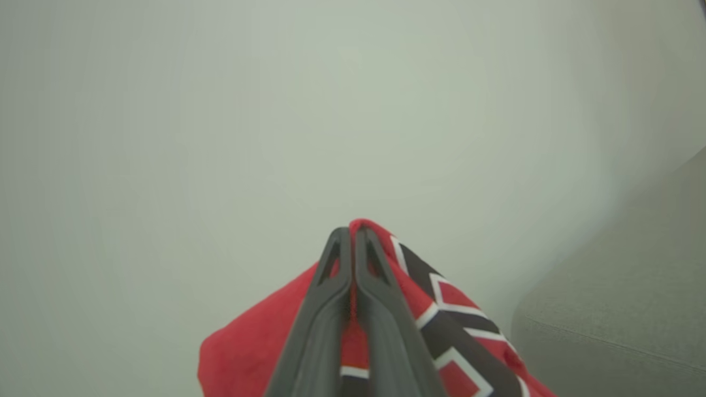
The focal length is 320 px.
Prompt: How far off is pixel column 79, row 81 from whoever took this picture? Give it in millimeters.
Response: 617mm

Prompt: What is the distance between pixel column 366, row 174 and pixel column 643, row 360, measured point to point? Give it in millimeters.
Response: 597mm

Prompt: dist pixel column 652, row 2 to pixel column 79, row 81? Give it in millimeters.
Response: 1820mm

Prompt: Please tell me the depth of pixel column 643, row 360 as seen from the camera. Give it in millimeters.
Response: 389mm

Prompt: Is pixel column 307, row 57 nearer the camera than pixel column 652, row 2 is?
Response: Yes

Prompt: Let me know the depth of pixel column 633, row 394. Give it in millimeters.
Response: 394mm

Prompt: Work out how far pixel column 220, row 83 is from pixel column 633, row 394. Give it in millimeters.
Response: 902mm

